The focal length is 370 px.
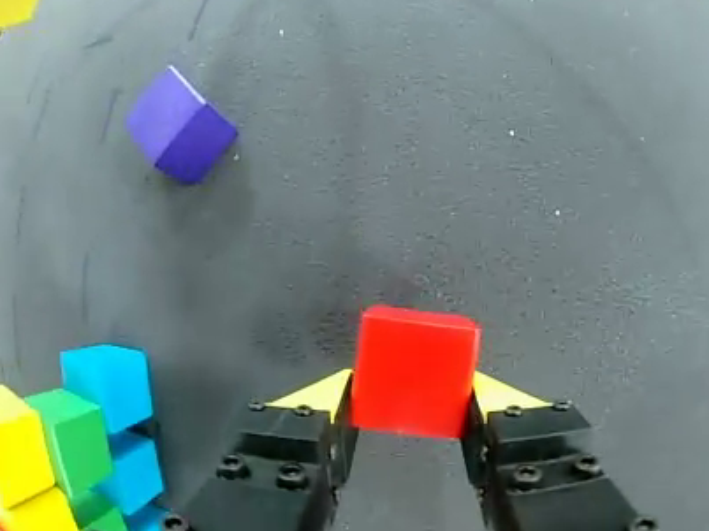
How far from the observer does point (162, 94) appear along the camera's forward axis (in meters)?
0.12

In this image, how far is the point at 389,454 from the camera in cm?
12.9

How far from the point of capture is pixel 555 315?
12.3 cm

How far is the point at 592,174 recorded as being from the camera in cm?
12.3

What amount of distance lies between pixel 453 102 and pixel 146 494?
0.719ft

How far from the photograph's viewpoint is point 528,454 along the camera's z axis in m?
0.06

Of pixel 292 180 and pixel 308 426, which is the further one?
pixel 292 180

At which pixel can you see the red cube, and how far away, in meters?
[416, 364], 0.089 meters

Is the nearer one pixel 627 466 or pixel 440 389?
pixel 440 389

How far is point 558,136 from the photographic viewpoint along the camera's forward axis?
12.5cm

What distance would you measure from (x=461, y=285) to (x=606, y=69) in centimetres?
12.3

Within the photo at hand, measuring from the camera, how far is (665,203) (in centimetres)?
11.7

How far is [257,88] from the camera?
0.472ft

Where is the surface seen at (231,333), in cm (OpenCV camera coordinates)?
(-4.9, 2.7, 13.9)

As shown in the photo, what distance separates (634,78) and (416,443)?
0.622 feet

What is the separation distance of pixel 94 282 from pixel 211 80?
0.370ft

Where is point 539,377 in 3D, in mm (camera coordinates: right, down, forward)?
(68, 44, 122)
